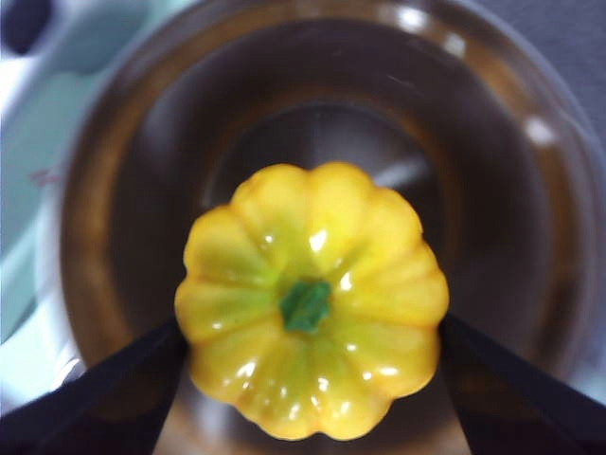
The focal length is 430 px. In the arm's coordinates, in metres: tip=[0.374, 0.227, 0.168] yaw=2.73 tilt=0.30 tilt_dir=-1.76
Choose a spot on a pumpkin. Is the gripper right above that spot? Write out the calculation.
Pumpkin: at (313, 300)
Where the gripper would land: (313, 328)
Error right in the image ≈ 0.001 m
Error up in the image ≈ 0.016 m
Image right, in the arm's axes = (cos(yaw), sin(yaw)) = (cos(2.73), sin(2.73)) = (-0.916, 0.400)
Image up, in the arm's axes = (-sin(yaw), cos(yaw)) = (-0.400, -0.916)
Move = error right × image right + error up × image up = 0.001 × (-0.916, 0.400) + 0.016 × (-0.400, -0.916) = (-0.007, -0.014) m
Goal = tip + move = (0.374, 0.227) + (-0.007, -0.014) = (0.367, 0.213) m
Distance to move = √((-0.007)² + (-0.014)²) = 0.016 m
Lined up (within 0.02 m)? 0.016 < 0.02, so yes
